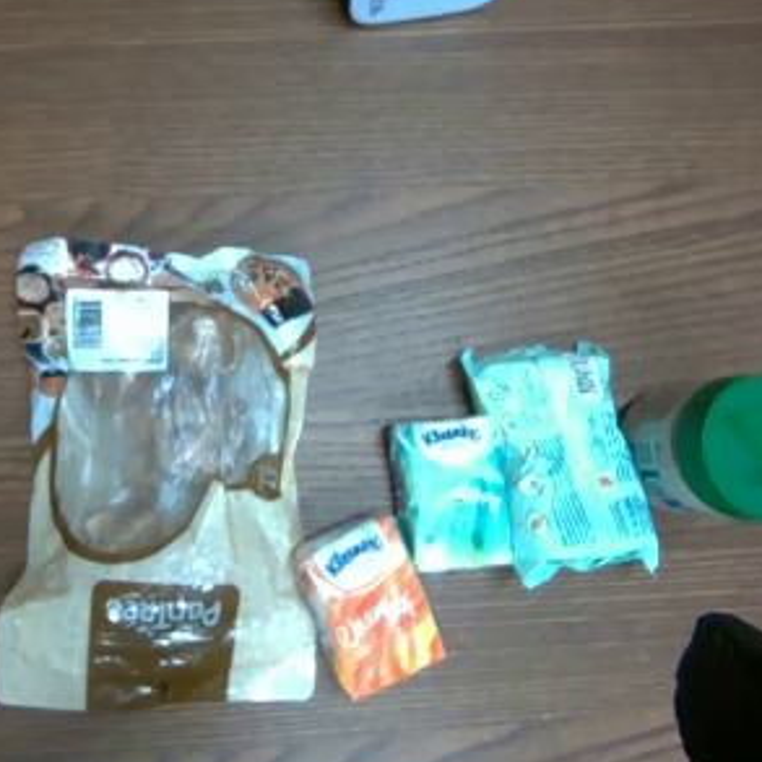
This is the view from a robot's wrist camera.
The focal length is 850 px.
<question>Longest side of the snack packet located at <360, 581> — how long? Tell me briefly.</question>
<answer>At full length, the snack packet located at <360, 581> measures close to 77mm.</answer>
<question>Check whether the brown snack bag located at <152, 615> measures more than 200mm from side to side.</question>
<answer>no</answer>
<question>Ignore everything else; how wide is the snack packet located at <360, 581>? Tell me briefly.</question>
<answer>From the image, the width of the snack packet located at <360, 581> is estimated at 53mm.</answer>
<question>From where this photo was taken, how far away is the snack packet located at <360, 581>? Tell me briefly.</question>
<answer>The snack packet located at <360, 581> is at a depth of 401mm.</answer>
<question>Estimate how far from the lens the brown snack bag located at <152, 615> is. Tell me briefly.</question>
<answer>The estimated depth of the brown snack bag located at <152, 615> from the camera is 397mm.</answer>
